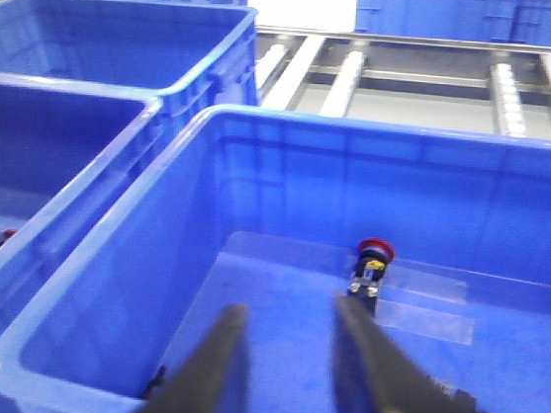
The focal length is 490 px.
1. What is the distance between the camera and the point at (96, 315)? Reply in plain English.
0.334 m from the camera.
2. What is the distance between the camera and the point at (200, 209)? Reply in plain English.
0.479 m from the camera.
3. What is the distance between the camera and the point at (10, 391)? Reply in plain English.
0.245 m from the camera.
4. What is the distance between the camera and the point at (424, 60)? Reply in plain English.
1.054 m from the camera.
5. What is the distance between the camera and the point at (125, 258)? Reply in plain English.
0.359 m from the camera.
